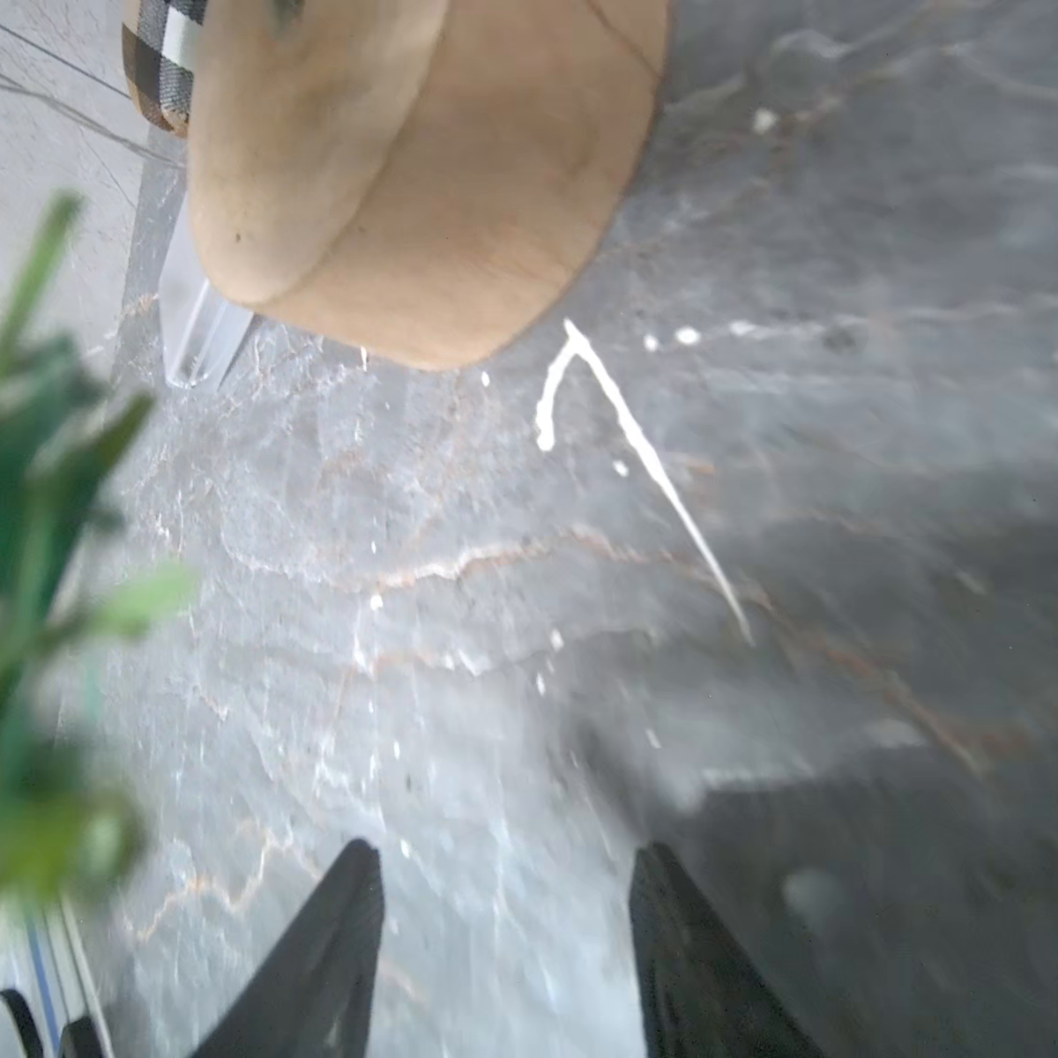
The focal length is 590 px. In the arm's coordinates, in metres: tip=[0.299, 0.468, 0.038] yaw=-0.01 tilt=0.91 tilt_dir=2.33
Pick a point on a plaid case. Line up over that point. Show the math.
Plaid case: pixel (165, 104)
Where the gripper would land: (594, 833)
Error right in the picture ≈ -0.182 m
Error up in the picture ≈ 0.230 m
Picture right, in the arm's axes = (cos(yaw), sin(yaw)) = (cos(-0.01), sin(-0.01)) = (1.000, -0.010)
Picture up, in the arm's axes = (-sin(yaw), cos(yaw)) = (0.010, 1.000)
Move = error right × picture right + error up × picture up = -0.182 × (1.000, -0.010) + 0.230 × (0.010, 1.000) = (-0.180, 0.232) m
New position = tip + move = (0.299, 0.468) + (-0.180, 0.232) = (0.119, 0.700) m
Length of the move = √((-0.180)² + 0.232²) = 0.294 m
Lined up already (within 0.02 m)? 0.294 ≥ 0.02, so no
